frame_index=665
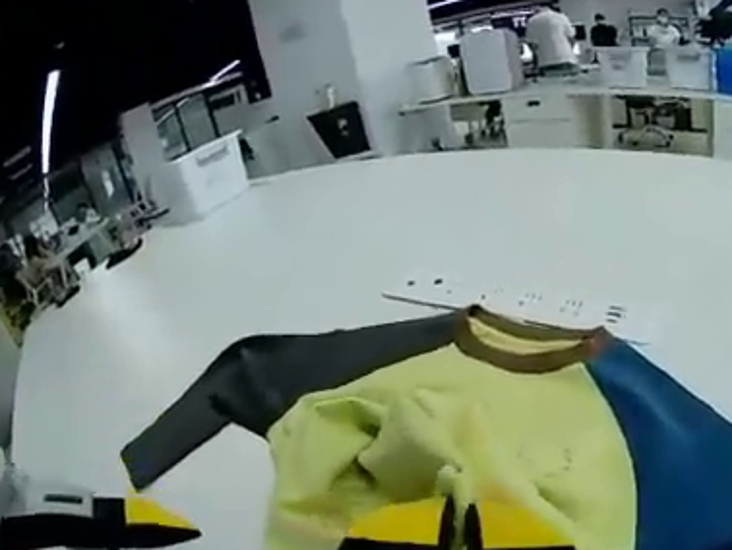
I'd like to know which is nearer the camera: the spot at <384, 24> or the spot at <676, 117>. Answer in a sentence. It looks like the spot at <384, 24> is nearer.
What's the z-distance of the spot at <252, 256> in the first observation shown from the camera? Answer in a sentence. That's 2.5 feet.
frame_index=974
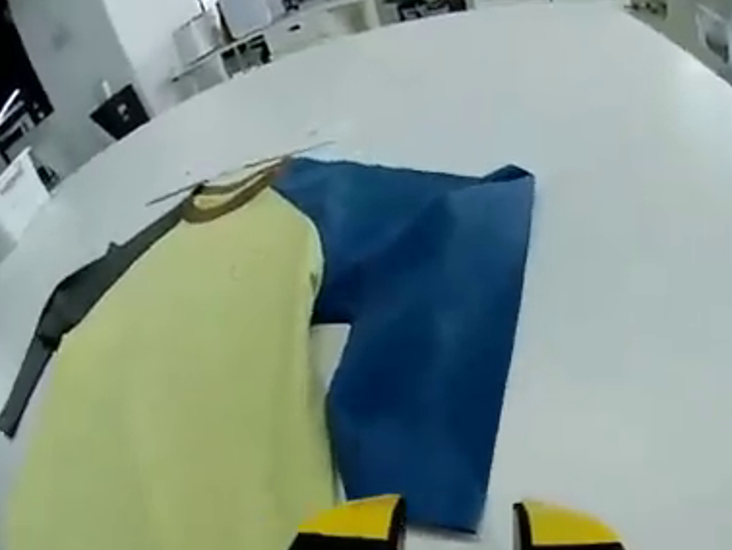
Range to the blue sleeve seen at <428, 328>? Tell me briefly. Estimated at 0.6 feet.
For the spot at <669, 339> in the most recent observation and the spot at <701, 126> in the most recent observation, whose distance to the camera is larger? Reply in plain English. The spot at <701, 126> in the most recent observation, by depth.
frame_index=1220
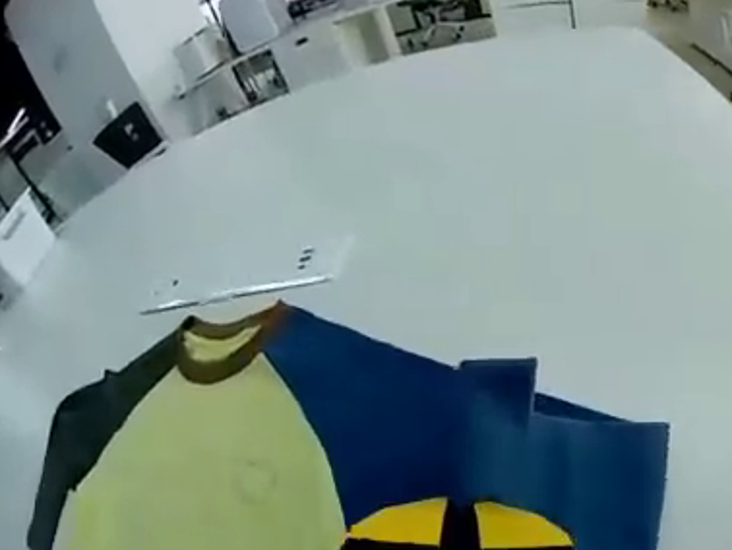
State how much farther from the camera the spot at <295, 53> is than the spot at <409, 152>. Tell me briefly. Around 4.9 feet, I think.
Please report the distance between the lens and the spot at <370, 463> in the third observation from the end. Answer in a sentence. Its depth is about 0.8 feet.
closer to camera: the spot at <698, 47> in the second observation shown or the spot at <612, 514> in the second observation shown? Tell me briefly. The spot at <612, 514> in the second observation shown.
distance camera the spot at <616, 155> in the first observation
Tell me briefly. Depth: 2.3 feet.
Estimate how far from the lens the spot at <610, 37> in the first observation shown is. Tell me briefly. About 14.8 feet from the camera.
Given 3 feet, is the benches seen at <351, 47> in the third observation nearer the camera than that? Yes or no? no
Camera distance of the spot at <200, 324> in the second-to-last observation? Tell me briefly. About 0.9 feet from the camera.
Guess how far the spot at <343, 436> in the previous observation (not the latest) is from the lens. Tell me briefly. 0.6 feet, roughly.
